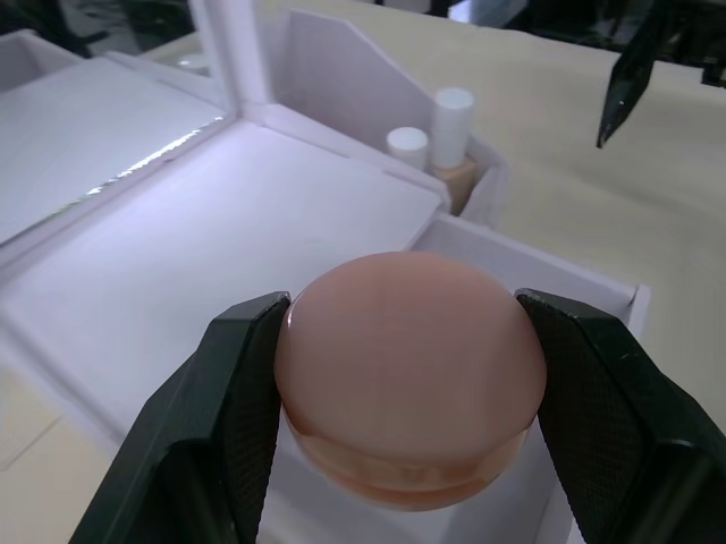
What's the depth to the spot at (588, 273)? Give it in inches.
7.4

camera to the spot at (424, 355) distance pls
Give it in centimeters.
8.6

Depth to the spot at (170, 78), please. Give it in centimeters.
25.2

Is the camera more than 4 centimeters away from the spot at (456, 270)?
yes

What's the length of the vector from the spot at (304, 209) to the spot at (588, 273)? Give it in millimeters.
128

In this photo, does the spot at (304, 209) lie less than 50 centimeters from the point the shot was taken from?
yes

